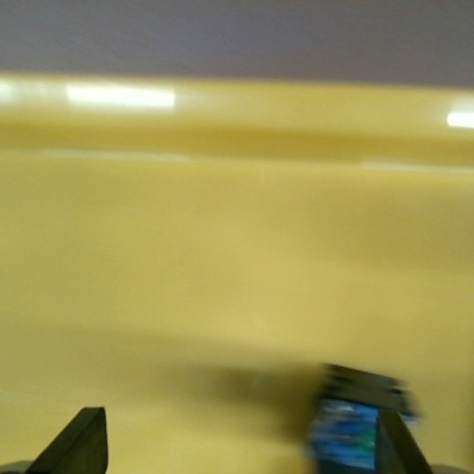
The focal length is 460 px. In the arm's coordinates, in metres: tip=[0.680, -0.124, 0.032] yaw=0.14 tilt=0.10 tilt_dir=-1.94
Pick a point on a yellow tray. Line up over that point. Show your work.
Yellow tray: at (155, 250)
Spot straight below the gripper: (253, 378)
Error right in the image ≈ -0.038 m
Error up in the image ≈ 0.056 m
Image right, in the arm's axes = (cos(yaw), sin(yaw)) = (cos(0.14), sin(0.14)) = (0.990, 0.140)
Image up, in the arm's axes = (-sin(yaw), cos(yaw)) = (-0.140, 0.990)
Move = error right * image right + error up * image up = -0.038 * (0.990, 0.140) + 0.056 * (-0.140, 0.990) = (-0.045, 0.050) m
New position = tip + move = (0.680, -0.124) + (-0.045, 0.050) = (0.635, -0.074) m
Distance to move = sqrt((-0.045)^2 + 0.050^2) = 0.067 m
Lined up before moving (within 0.02 m)? 0.067 >= 0.02, so no
